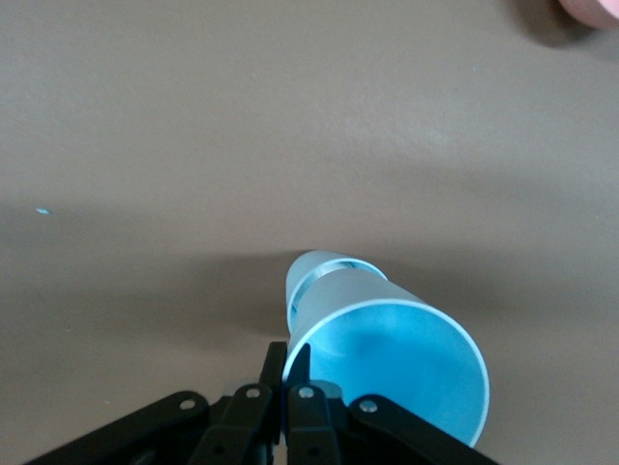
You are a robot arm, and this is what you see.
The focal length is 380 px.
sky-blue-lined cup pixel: x=397, y=361
